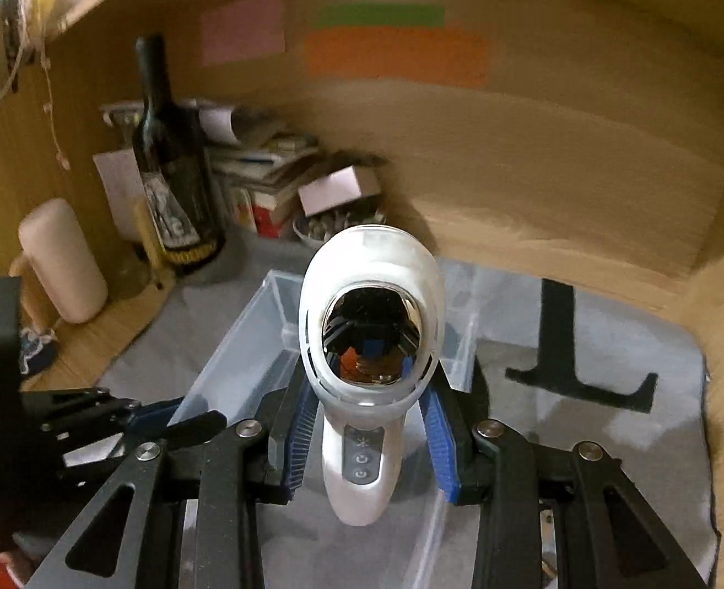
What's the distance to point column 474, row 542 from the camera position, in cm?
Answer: That's 17.5cm.
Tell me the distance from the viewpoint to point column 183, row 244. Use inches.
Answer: I'd say 12.7in.
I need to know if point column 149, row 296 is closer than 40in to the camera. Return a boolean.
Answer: True
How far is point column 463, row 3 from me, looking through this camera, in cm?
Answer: Its depth is about 23.3cm.
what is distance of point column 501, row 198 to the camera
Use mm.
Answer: Roughly 360mm.
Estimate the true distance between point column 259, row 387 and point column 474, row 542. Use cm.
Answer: I get 20.7cm.
